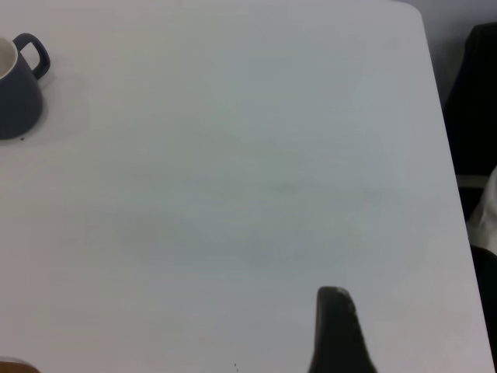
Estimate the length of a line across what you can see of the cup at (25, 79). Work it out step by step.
Actual span ~ 10.9 cm
Edges: (25, 33), (25, 132)
Apparent span = 132 - 33 = 99 px
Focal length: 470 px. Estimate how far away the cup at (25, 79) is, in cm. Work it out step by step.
Depth = focal length * actual span / apparent span = 470 * 10.9 / 99 = 51.7 cm
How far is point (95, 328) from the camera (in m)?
0.448
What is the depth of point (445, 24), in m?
0.811
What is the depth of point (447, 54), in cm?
86.9
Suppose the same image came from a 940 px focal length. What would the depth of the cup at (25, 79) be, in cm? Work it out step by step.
Depth = focal length * actual span / apparent span = 940 * 10.9 / 99 = 103.5 cm
